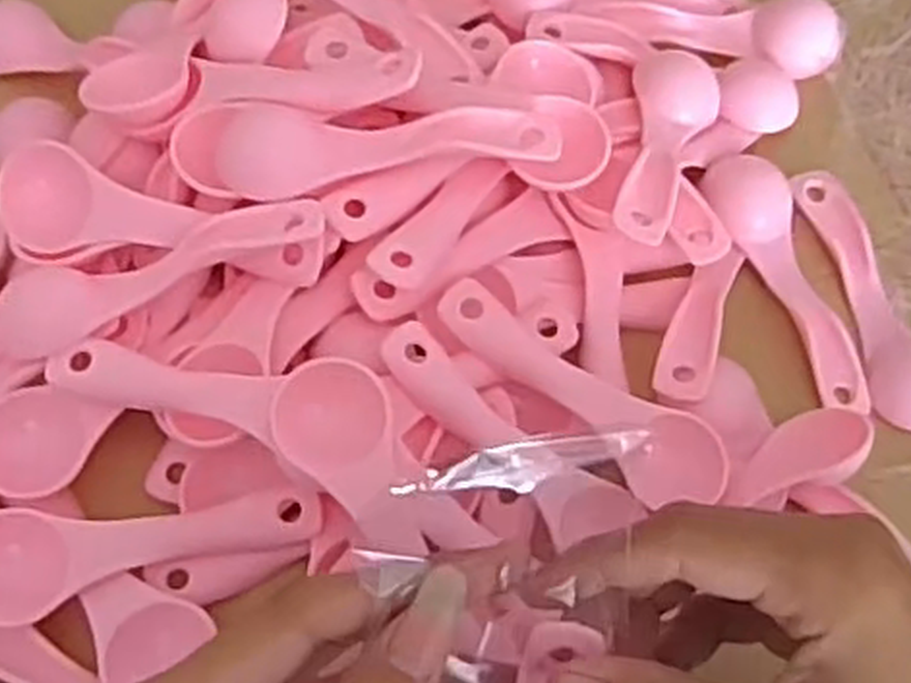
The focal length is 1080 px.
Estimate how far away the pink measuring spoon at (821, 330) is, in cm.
40.1
